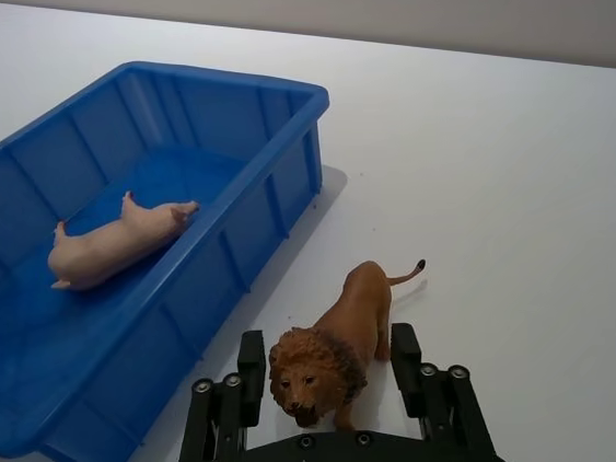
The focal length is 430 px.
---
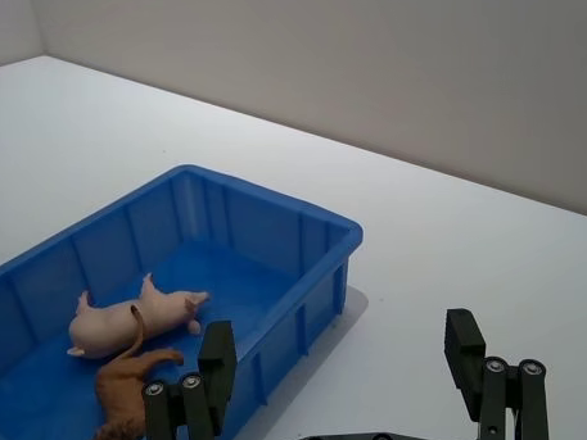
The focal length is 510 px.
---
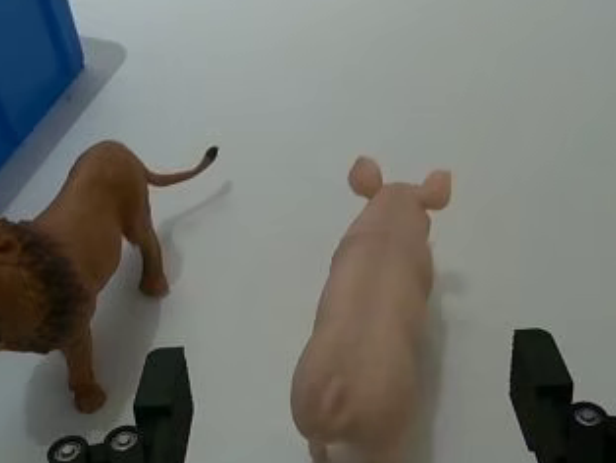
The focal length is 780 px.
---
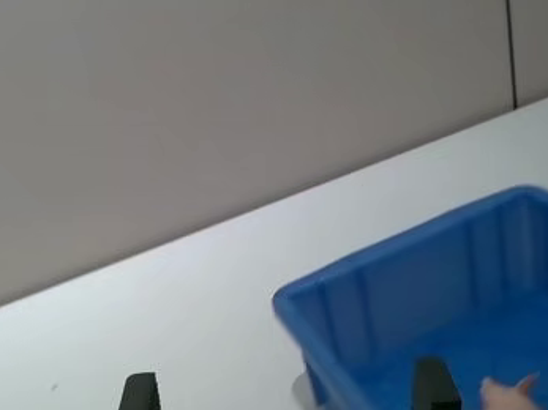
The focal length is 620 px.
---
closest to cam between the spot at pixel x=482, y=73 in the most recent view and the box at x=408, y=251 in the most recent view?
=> The box at x=408, y=251 in the most recent view.
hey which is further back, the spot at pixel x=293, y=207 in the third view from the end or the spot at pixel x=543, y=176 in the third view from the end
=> The spot at pixel x=543, y=176 in the third view from the end.
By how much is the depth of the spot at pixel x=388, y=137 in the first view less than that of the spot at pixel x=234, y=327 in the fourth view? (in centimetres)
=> 7.6 cm.
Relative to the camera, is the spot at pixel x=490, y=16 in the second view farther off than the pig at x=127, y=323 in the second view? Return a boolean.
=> True
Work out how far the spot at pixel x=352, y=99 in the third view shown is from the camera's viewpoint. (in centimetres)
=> 32.6 cm.
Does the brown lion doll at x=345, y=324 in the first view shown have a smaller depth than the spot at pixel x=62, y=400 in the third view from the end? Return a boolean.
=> True
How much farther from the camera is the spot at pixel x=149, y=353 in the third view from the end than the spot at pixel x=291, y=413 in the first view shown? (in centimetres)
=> 18.5 cm.
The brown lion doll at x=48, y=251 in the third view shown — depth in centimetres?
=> 19.5 cm.
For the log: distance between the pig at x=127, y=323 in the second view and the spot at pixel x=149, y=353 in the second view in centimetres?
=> 2.8 cm.
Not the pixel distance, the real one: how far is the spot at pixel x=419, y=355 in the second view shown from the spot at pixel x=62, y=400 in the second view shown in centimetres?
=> 23.6 cm.
